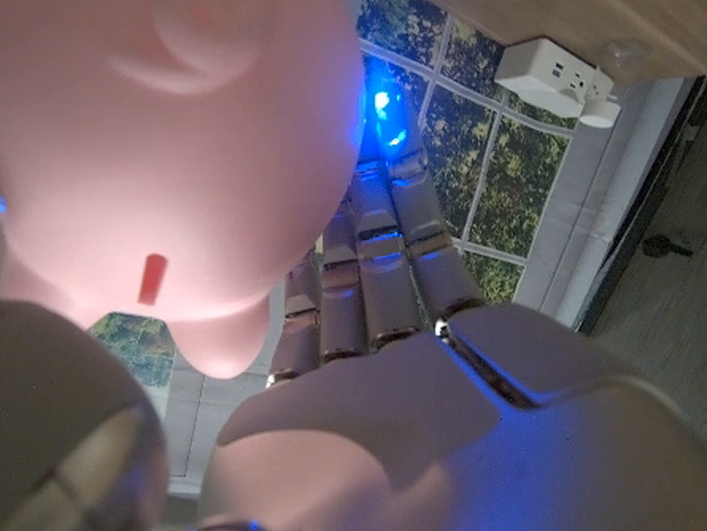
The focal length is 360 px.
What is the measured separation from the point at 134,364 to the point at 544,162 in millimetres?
691

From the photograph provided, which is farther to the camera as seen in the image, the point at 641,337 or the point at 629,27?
the point at 641,337

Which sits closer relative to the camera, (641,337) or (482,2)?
(482,2)

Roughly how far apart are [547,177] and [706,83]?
1370 millimetres

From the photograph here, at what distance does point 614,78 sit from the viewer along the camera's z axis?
0.514 m

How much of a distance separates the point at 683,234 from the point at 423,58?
1460mm

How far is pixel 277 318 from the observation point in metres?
0.532

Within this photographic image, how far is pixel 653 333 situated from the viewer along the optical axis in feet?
4.681

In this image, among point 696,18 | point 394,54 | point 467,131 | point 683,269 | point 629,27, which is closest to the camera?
point 696,18

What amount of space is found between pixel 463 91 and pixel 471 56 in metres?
0.042

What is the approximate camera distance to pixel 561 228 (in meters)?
0.620

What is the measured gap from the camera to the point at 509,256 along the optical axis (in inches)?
24.40

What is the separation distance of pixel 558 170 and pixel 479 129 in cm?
16.0

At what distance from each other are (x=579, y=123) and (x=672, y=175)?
1.281 meters

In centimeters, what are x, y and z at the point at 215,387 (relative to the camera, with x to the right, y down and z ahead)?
(-21.5, 17.3, 53.0)

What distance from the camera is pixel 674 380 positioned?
133.8cm

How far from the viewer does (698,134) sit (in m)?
1.468

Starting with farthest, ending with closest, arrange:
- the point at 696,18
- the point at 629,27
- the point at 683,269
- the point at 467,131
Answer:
the point at 683,269 → the point at 467,131 → the point at 629,27 → the point at 696,18

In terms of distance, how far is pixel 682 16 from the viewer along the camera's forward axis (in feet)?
1.204

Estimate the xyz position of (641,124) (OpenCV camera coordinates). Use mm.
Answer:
(425, -192, 573)

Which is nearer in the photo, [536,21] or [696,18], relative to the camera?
[696,18]

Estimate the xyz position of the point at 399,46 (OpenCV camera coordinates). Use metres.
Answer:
(0.059, -0.267, 0.484)

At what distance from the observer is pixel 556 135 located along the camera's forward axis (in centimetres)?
59.6
